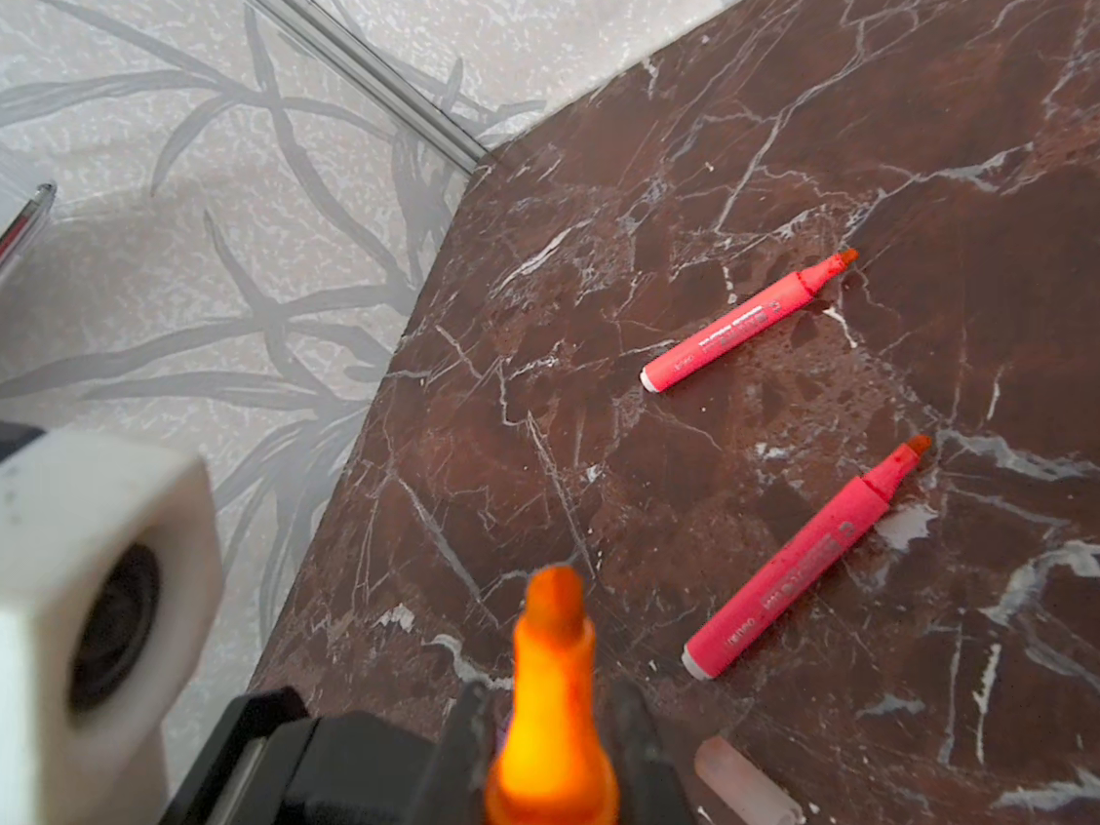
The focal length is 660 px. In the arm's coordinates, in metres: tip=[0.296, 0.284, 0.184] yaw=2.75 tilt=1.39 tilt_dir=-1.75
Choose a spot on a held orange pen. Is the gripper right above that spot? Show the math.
Held orange pen: at (549, 719)
Going straight down, the gripper lands at: (533, 712)
Offset right in the image ≈ 0.019 m
Offset up in the image ≈ -0.009 m
Image right, in the arm's axes = (cos(yaw), sin(yaw)) = (cos(2.75), sin(2.75)) = (-0.924, 0.382)
Image up, in the arm's axes = (-sin(yaw), cos(yaw)) = (-0.382, -0.924)
Move = offset right · image right + offset up · image up = 0.019 · (-0.924, 0.382) + (-0.009) · (-0.382, -0.924) = (-0.014, 0.016) m
Goal = tip + move = (0.296, 0.284) + (-0.014, 0.016) = (0.282, 0.300) m
Length of the move = √((-0.014)² + 0.016²) = 0.021 m
Lined up (within 0.02 m)? 0.021 ≥ 0.02, so no
